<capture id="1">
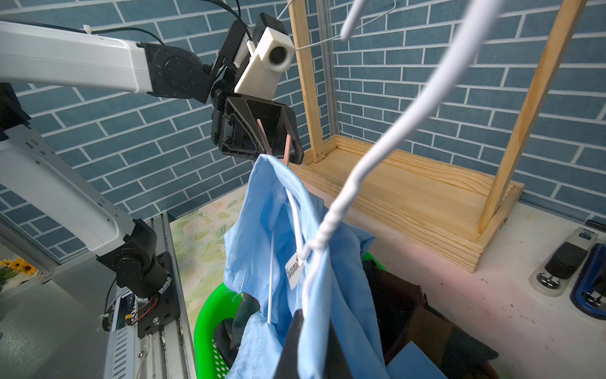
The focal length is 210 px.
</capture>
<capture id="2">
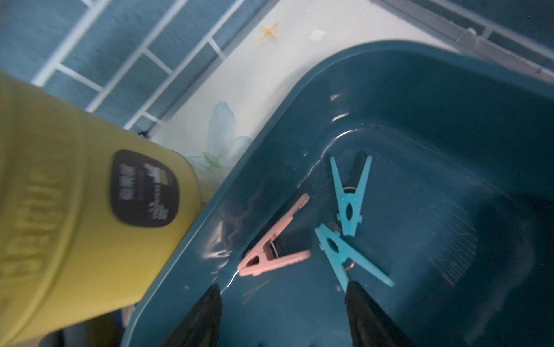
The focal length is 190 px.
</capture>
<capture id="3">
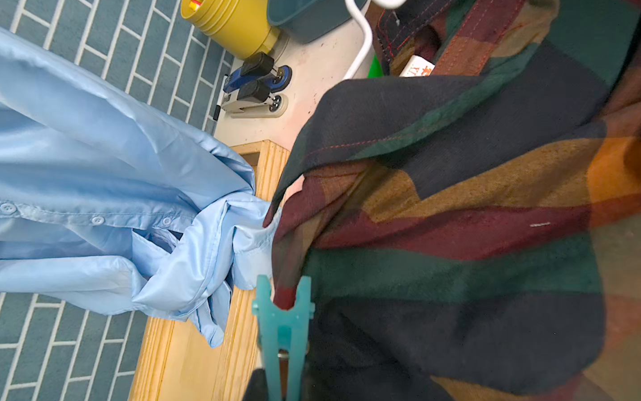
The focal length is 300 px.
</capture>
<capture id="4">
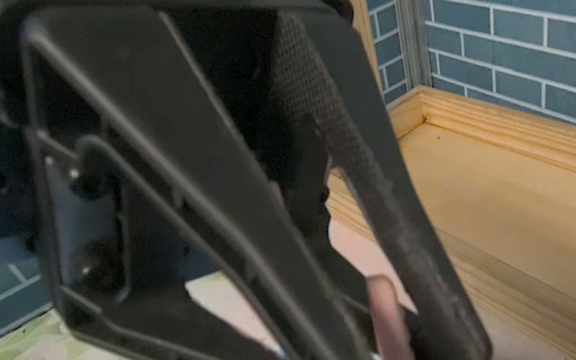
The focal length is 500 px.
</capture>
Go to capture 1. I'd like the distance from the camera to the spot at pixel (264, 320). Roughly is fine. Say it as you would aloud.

Nineteen centimetres.

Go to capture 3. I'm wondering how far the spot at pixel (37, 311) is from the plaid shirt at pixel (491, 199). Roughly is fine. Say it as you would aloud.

Fifty-nine centimetres.

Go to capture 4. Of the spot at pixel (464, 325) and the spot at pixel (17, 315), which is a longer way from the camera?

The spot at pixel (17, 315).

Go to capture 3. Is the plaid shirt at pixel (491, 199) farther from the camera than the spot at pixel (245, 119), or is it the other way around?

The spot at pixel (245, 119).

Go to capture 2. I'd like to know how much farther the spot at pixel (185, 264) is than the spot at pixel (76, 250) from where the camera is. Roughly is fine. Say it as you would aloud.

Four centimetres.

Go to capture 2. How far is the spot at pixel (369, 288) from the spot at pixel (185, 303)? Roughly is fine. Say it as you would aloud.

Thirteen centimetres.

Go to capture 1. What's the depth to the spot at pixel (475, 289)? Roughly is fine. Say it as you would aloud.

Thirty-six centimetres.

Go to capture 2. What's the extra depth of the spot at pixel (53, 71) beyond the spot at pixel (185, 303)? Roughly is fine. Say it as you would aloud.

Five centimetres.

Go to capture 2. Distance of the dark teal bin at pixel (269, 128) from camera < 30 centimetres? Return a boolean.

True

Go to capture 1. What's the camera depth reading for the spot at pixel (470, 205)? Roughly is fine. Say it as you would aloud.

Fifty centimetres.

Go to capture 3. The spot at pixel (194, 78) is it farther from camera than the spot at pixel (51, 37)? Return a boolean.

True

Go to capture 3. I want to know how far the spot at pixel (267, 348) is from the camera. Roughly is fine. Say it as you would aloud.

Nine centimetres.

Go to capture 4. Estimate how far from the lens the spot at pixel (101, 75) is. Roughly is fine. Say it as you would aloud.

Nine centimetres.

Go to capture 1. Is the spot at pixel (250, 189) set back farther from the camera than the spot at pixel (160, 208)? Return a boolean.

False

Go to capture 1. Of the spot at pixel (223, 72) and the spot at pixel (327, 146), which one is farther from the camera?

The spot at pixel (327, 146).

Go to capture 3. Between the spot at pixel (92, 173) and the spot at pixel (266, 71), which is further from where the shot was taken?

The spot at pixel (266, 71).

